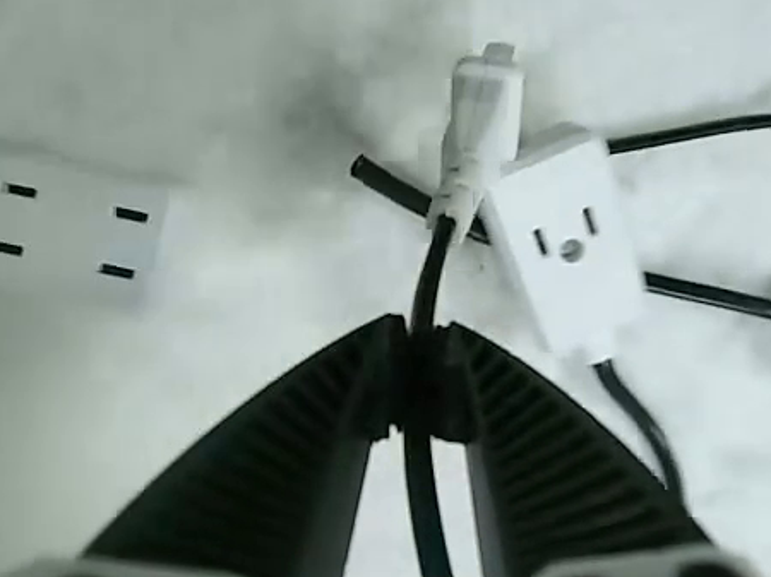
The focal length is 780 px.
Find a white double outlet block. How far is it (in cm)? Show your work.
Location: (43, 223)
Edge pixels: (29, 292), (51, 157)
Size in pixels = sqrt((51 - 29)^2 + (292 - 157)^2) = 137 px
Real size: about 3.0 cm
Depth = focal length * real size / size in pixels = 780 * 3.0 / 137 = 17.1 cm
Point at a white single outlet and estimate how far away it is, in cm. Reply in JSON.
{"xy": [569, 242], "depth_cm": 18.3}
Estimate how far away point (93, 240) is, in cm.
16.6
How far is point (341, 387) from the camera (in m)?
0.113
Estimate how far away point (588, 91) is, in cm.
20.4
